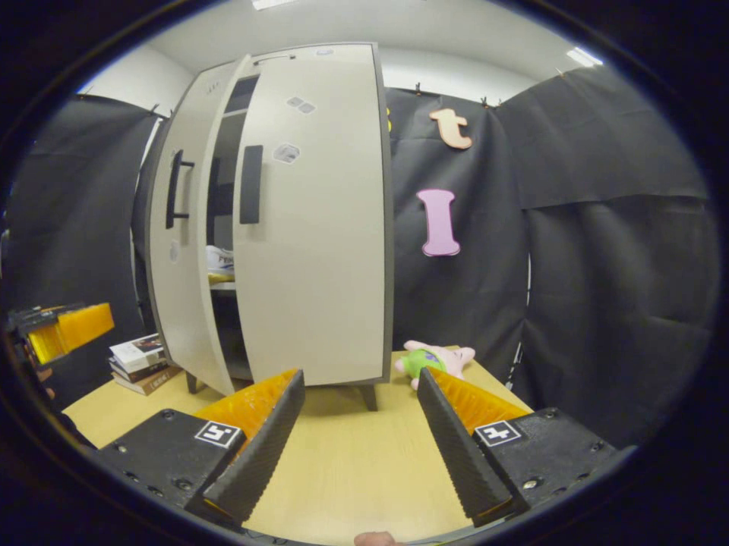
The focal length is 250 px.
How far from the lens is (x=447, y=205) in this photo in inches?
34.05

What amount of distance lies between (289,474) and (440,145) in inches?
47.24

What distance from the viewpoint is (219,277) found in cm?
53.8

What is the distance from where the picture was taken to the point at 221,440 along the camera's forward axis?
0.054m

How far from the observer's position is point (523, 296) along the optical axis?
3.007 ft

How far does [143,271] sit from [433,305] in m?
1.167

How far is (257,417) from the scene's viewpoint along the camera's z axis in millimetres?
83

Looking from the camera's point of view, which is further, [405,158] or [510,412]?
[405,158]

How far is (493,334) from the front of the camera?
944mm

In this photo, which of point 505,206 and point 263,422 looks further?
point 505,206

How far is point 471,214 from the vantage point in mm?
876

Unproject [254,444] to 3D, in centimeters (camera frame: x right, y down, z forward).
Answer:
(-3.9, 7.0, 6.3)

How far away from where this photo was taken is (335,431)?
17.87 inches

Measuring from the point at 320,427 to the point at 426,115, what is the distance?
123.4 centimetres

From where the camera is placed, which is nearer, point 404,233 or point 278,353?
point 278,353

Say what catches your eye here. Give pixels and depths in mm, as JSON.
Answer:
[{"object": "soft toy", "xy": [433, 360], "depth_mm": 625}]

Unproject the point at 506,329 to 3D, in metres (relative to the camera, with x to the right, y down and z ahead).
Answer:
(0.625, 0.260, 0.938)

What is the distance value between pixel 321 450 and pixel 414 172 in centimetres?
98.7
